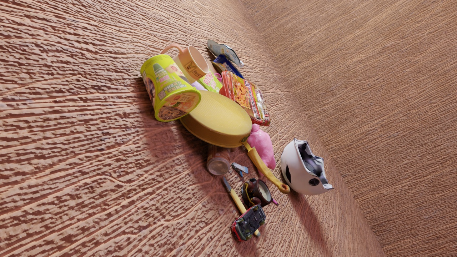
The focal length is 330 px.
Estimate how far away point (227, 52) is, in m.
1.239
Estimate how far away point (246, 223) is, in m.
0.777
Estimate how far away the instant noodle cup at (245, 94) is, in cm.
103.2
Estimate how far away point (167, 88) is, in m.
0.677
